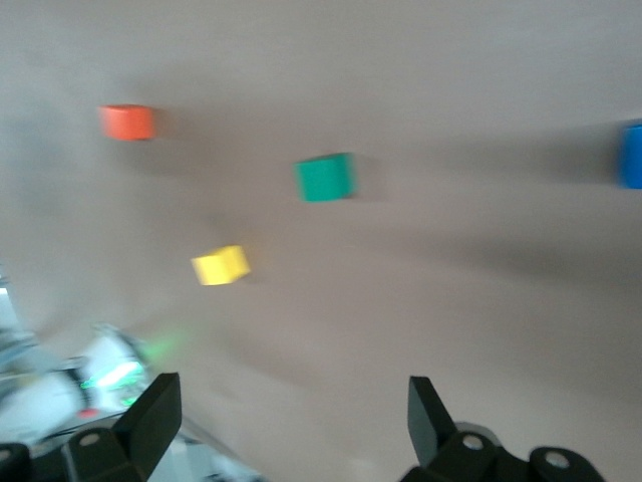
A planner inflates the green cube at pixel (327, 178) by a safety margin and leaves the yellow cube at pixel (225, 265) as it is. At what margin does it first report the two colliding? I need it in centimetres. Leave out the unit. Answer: 17.7
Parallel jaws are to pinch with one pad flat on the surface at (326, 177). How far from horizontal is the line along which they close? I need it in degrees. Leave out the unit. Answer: 88
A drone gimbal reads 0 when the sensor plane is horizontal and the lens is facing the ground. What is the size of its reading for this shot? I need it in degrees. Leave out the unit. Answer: 39
